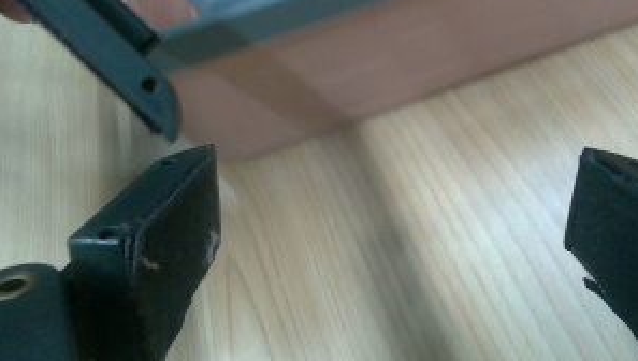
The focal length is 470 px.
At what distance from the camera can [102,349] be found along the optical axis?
0.07 metres

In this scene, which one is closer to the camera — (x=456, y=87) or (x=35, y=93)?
(x=456, y=87)

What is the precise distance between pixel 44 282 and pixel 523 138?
0.18 m

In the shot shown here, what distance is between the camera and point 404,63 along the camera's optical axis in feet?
0.61

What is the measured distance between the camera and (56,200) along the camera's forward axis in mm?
234

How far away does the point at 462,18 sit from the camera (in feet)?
0.56

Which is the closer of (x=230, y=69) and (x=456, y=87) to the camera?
(x=230, y=69)

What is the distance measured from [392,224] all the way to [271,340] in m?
0.06

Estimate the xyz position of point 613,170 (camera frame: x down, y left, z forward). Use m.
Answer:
(-0.002, -0.053, 0.080)

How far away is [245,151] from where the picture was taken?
212 mm

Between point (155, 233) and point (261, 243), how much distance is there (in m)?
0.13

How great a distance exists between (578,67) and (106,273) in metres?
0.21

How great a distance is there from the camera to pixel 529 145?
0.19 m

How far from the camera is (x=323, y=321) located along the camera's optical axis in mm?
180

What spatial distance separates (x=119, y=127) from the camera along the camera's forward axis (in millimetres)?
248

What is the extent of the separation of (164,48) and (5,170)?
159mm

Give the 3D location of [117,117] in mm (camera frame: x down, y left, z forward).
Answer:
(-34, 106, 251)

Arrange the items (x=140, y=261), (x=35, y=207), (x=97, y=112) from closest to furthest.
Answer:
1. (x=140, y=261)
2. (x=35, y=207)
3. (x=97, y=112)

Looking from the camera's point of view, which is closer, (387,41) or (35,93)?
(387,41)

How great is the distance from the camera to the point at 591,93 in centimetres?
19.7

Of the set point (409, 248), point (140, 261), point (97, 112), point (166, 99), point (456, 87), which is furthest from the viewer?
point (97, 112)

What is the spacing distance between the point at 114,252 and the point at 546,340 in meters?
0.15

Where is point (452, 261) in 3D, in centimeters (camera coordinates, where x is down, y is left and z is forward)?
(3.1, -5.1, 17.9)
